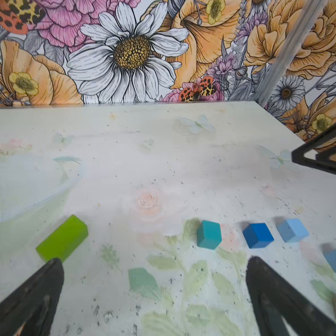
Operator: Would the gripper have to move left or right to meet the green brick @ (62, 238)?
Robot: Horizontally, the green brick @ (62, 238) is offset from the gripper to the left.
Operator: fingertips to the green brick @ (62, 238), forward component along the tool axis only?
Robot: The fingertips would draw level with the green brick @ (62, 238) after a forward move of 13 cm.
